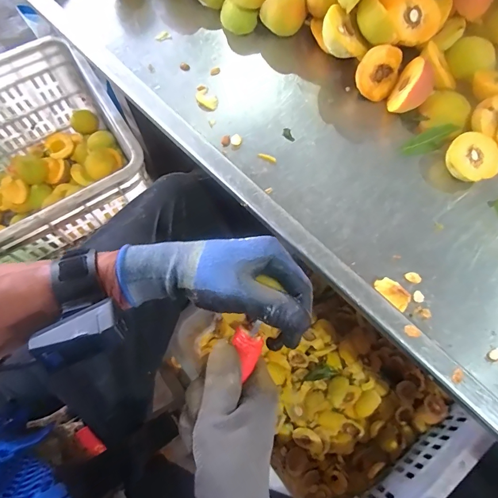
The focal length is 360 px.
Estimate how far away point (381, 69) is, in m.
0.44
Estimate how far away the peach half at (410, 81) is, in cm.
43.0
